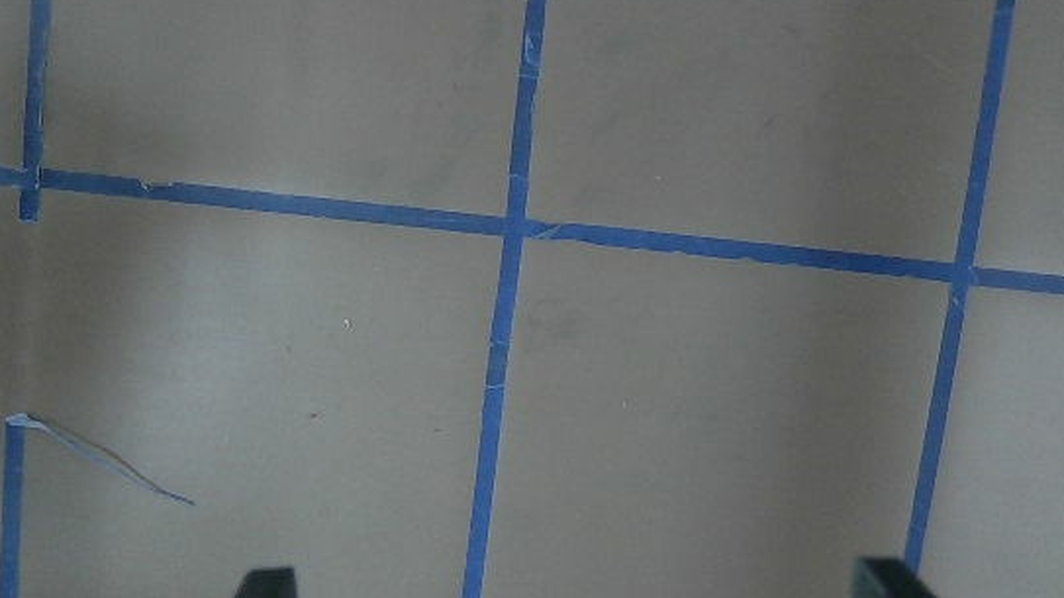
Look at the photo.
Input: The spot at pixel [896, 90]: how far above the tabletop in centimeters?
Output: 0.0
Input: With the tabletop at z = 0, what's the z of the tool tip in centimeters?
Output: 31.6
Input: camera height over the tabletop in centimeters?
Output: 46.8
